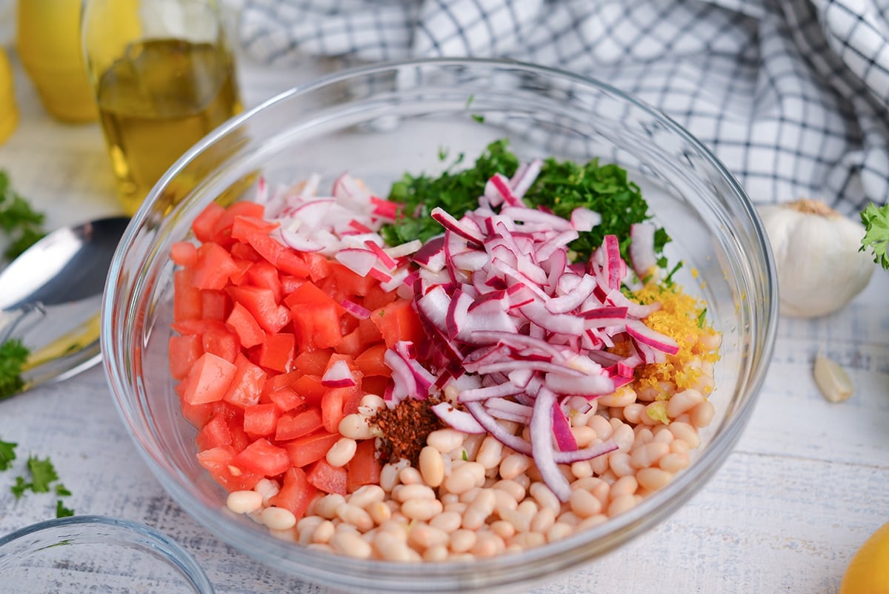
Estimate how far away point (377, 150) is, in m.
0.55
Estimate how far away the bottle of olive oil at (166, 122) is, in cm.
60.1
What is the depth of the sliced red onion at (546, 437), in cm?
46.6
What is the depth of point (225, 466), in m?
0.48
